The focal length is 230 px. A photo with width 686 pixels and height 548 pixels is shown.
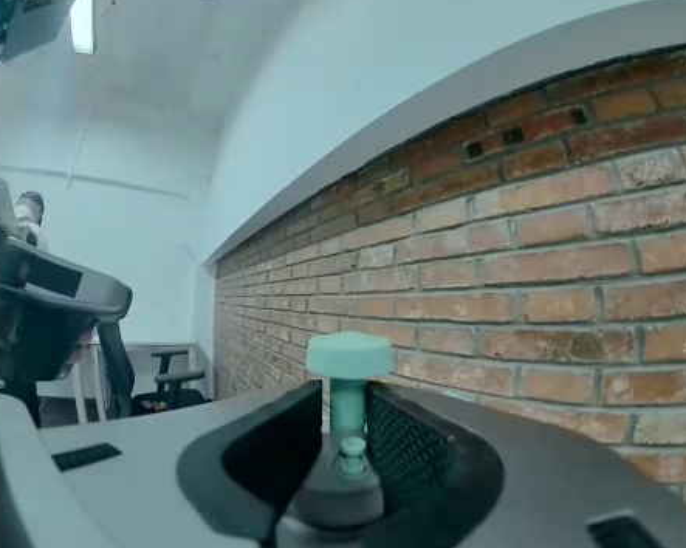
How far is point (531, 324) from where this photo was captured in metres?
0.29

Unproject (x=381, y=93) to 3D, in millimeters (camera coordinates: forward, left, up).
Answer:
(370, -73, 339)

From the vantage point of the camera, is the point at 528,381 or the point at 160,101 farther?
the point at 160,101

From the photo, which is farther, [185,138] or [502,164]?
[185,138]

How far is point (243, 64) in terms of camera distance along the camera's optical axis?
1554mm

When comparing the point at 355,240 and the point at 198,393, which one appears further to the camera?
the point at 198,393

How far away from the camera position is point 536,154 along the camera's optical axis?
0.937 ft

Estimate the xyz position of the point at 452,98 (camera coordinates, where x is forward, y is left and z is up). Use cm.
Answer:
(31.1, -18.3, 29.1)

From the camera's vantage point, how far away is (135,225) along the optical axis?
1.68 metres

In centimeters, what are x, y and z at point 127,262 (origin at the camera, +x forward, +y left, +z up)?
(160.9, 187.9, 9.5)

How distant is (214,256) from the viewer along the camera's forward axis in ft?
5.28

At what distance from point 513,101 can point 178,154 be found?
9.214 feet

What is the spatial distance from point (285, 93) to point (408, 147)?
0.64 meters

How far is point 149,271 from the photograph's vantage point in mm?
1731

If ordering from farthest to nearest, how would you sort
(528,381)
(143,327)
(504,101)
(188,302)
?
(188,302)
(143,327)
(504,101)
(528,381)

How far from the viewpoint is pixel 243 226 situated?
3.246 feet

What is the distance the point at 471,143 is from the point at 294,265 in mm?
669

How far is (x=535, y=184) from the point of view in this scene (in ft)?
0.95

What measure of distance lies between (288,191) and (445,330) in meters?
0.57

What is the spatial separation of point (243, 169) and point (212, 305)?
151.0 centimetres

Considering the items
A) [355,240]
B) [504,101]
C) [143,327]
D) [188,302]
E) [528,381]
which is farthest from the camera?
[188,302]

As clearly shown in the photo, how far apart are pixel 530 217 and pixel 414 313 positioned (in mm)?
268

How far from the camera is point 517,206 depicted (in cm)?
31.3
